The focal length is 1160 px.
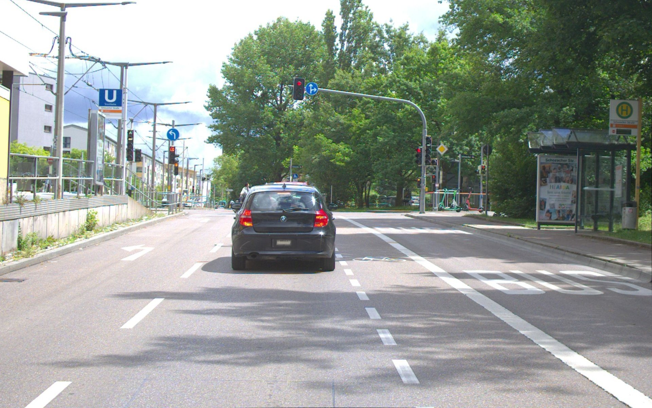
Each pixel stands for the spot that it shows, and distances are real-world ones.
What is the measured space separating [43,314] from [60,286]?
3.26 m

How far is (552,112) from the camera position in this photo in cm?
3838

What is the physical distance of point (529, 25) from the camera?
3744 centimetres

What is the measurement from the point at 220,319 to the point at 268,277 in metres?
5.32

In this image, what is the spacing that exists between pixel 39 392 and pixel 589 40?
74.6 feet

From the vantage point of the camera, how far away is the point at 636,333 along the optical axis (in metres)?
11.9

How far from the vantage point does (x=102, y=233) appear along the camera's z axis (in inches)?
1073

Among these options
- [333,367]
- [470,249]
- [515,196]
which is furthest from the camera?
[515,196]

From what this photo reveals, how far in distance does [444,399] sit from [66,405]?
260 centimetres

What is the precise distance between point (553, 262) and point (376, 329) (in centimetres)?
1107

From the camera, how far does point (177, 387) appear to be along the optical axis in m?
8.52

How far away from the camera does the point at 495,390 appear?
860cm

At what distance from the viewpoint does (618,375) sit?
9.33 metres

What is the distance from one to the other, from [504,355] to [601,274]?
950 centimetres

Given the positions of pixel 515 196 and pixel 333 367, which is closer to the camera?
pixel 333 367

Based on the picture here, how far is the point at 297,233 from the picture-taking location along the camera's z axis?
18.3 metres

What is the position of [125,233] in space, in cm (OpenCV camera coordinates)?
(-491, 82, 2882)

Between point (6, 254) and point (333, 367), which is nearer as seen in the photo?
point (333, 367)

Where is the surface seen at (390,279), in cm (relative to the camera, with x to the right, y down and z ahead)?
(103, 121, 1787)

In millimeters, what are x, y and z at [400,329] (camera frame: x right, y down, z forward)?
(780, 1322, 11902)

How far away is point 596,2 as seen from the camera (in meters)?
30.1

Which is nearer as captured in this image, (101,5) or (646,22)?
(646,22)

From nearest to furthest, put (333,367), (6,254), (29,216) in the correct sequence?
(333,367), (6,254), (29,216)
